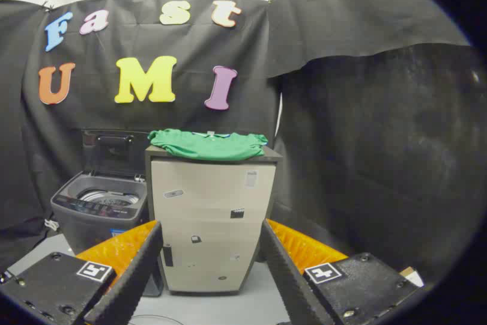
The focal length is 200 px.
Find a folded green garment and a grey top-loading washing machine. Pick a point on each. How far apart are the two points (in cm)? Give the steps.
Folded green garment: at (209, 145), depth ≈ 57.1 cm
Grey top-loading washing machine: at (97, 217), depth ≈ 49.8 cm
Gap in the image plane ≈ 42.9 cm
Depth gap = 57.1 - 49.8 = 7.3 cm
Total distance = √(gap in the image plane² + depth gap²) = √(42.9² + 7.3²) = 43.5 cm
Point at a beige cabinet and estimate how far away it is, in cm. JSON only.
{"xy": [211, 218], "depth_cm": 55.4}
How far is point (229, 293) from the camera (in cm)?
80.4
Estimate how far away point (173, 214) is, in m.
0.535
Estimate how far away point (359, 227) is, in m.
0.512
